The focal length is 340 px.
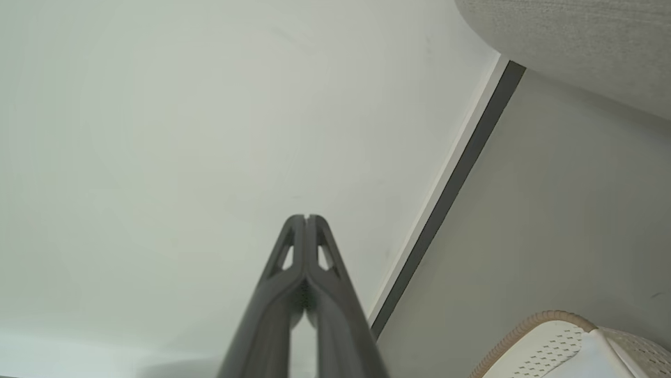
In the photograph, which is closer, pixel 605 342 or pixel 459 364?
pixel 605 342

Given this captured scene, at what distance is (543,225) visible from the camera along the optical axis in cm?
60.4

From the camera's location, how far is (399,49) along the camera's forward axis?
65.6cm

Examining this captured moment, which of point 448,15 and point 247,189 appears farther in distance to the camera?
point 247,189

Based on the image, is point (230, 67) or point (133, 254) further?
point (133, 254)

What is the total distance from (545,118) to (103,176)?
0.87 meters

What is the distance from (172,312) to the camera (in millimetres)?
901

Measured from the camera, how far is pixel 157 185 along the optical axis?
2.332 feet

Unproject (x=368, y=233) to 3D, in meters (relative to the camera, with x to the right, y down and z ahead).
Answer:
(0.083, 0.114, 0.870)

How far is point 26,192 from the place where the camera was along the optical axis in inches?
26.27

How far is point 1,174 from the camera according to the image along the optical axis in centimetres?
63.9

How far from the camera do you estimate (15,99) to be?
0.58m

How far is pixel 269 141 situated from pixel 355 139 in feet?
0.60

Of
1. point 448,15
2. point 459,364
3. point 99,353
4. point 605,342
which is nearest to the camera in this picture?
point 605,342

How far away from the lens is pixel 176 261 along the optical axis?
818mm

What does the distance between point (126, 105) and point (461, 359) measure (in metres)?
0.85

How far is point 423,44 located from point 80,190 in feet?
2.48

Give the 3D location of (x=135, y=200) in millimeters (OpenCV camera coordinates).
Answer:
(-439, 25, 719)

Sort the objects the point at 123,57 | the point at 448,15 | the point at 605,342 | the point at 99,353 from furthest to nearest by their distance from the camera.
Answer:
the point at 99,353 → the point at 448,15 → the point at 123,57 → the point at 605,342

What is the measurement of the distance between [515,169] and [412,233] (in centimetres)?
29.2

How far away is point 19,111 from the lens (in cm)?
58.8

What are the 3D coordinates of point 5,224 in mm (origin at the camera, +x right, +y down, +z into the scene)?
(-737, 77, 692)

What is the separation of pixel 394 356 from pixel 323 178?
22.86 inches
